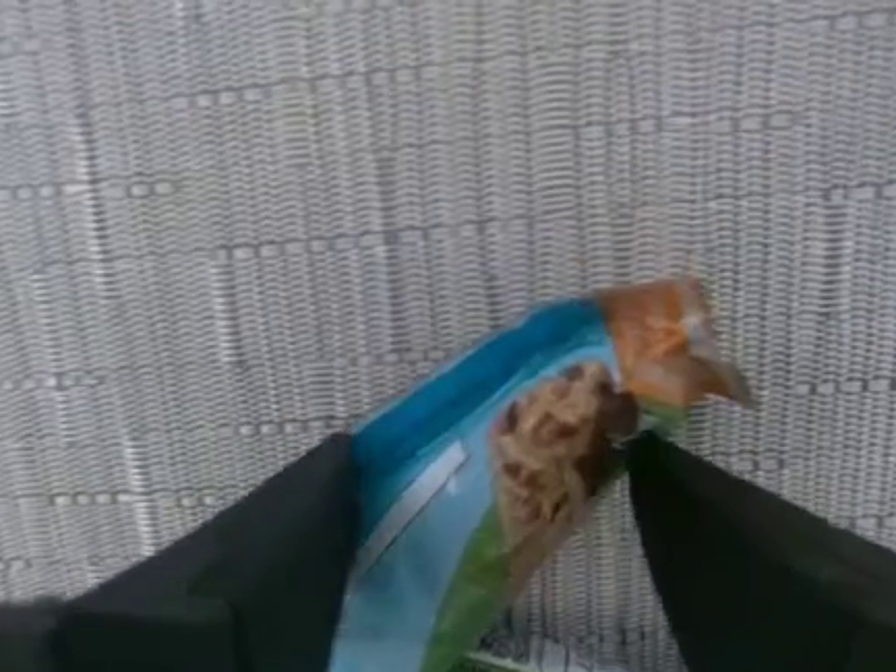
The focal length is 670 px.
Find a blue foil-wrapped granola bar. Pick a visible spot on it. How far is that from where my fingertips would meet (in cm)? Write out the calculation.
Where the fingertips would meet: pixel (494, 482), depth: about 10.9 cm
Blue foil-wrapped granola bar: pixel (497, 515), depth: about 9.6 cm
Forward = object depth - fingertip depth = 9.6 - 10.9 = -1.3 cm
Right of the fingertips: about -0.1 cm
Down from the fingertips: about 0.3 cm
Straight-line distance = sqrt(forward^2 + right^2 + down^2) = sqrt((-1.3)^2 + (-0.1)^2 + 0.3^2) = 1.3 cm
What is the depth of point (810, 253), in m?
0.10
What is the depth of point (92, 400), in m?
0.11
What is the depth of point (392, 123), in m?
0.10
